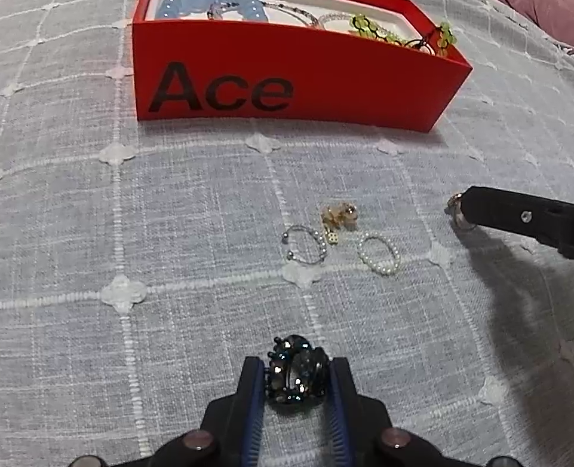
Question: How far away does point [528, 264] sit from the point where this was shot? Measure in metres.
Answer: Looks like 0.180 metres.

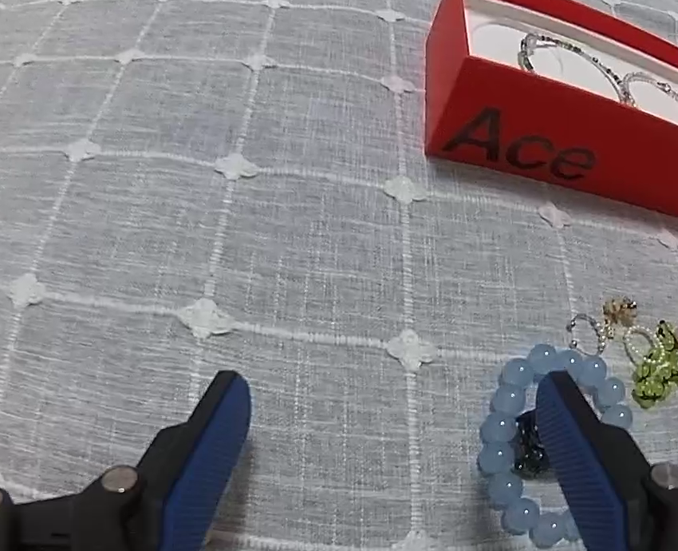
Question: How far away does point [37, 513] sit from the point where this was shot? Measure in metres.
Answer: Looks like 0.072 metres.

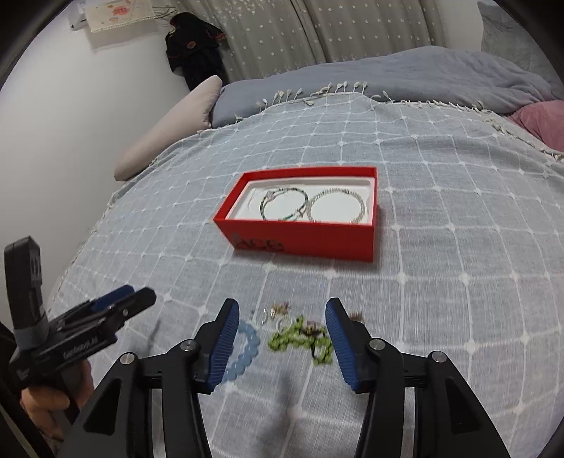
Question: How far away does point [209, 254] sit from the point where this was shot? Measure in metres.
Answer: Looks like 0.298 metres.

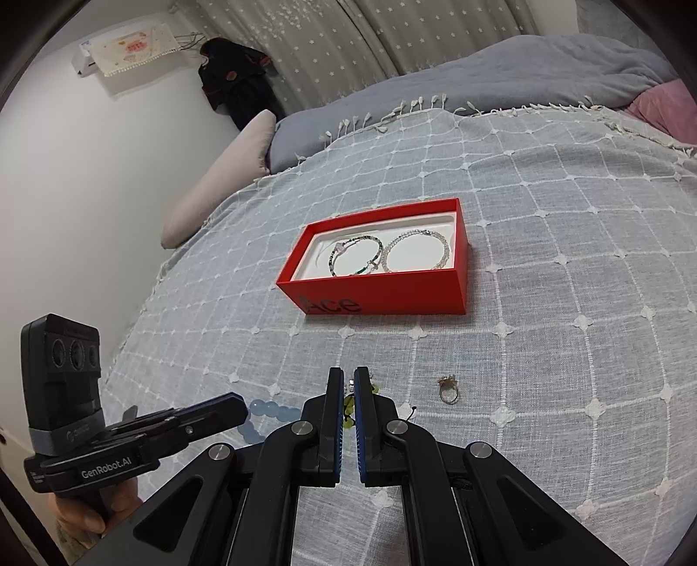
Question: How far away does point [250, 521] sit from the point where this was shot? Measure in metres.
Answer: Looks like 0.043 metres.

